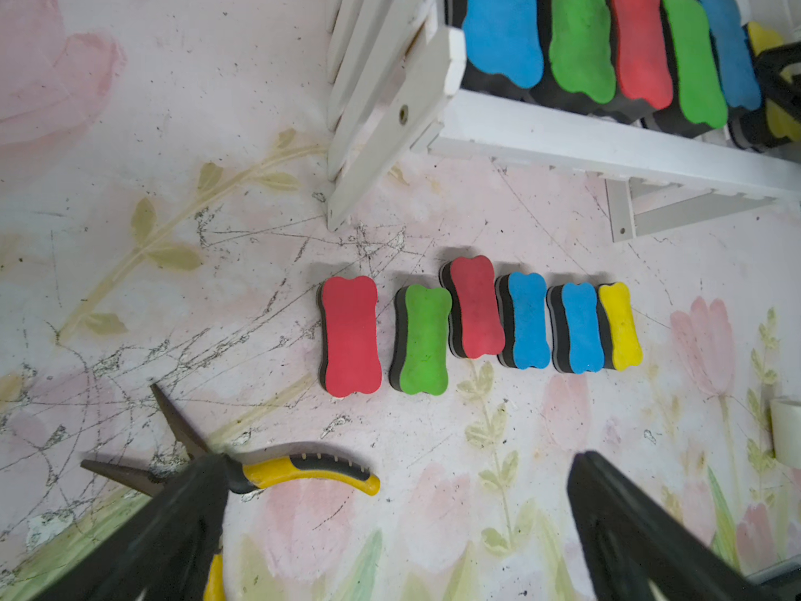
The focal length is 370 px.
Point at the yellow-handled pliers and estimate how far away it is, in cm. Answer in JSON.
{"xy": [309, 464], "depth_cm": 22.1}
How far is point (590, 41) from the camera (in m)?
0.159
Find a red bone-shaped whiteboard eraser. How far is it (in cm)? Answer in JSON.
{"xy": [352, 372], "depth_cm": 23.3}
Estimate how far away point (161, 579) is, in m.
0.075
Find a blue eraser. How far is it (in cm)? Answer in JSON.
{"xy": [739, 84], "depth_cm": 20.1}
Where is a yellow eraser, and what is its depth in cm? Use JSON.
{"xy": [627, 353], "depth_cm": 32.2}
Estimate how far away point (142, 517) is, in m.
0.072
